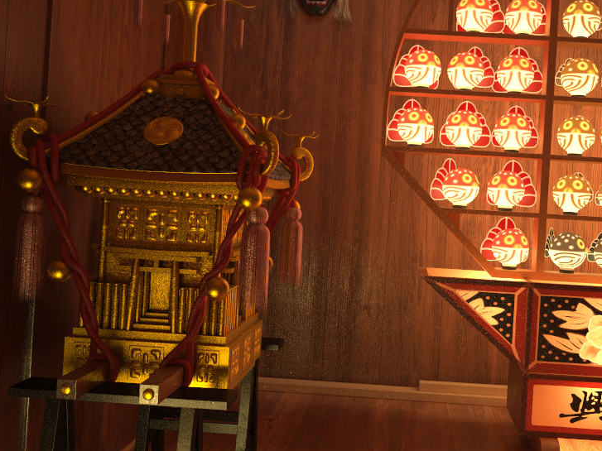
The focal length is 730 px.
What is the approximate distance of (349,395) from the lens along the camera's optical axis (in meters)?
3.27

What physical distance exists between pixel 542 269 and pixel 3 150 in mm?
1837

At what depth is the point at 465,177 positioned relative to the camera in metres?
2.67

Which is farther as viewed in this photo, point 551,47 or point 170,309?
point 551,47

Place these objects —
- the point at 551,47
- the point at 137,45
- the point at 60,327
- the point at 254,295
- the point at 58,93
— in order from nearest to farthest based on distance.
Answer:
the point at 254,295
the point at 58,93
the point at 60,327
the point at 137,45
the point at 551,47

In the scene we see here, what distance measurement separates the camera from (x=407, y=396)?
3.23m

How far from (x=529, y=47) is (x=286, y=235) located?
1.76 metres

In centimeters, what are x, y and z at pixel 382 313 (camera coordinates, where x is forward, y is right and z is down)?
(336, 37, 40)

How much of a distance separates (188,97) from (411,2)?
1.78m

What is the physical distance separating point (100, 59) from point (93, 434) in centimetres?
109

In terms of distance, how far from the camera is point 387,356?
336cm

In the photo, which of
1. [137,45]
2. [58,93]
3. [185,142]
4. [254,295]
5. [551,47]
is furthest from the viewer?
[551,47]

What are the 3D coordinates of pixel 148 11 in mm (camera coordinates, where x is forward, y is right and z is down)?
(2457, -496, -705)

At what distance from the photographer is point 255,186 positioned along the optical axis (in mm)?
1638

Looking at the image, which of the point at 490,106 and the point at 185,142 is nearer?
the point at 185,142

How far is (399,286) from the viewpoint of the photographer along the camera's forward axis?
11.0ft

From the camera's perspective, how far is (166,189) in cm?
172

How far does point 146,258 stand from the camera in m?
1.76

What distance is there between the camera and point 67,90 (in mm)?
1931

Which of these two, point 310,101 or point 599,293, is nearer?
point 599,293

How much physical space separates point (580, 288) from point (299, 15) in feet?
5.77

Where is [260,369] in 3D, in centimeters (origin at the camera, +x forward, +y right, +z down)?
(345, -18, 66)

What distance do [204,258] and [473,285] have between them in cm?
115
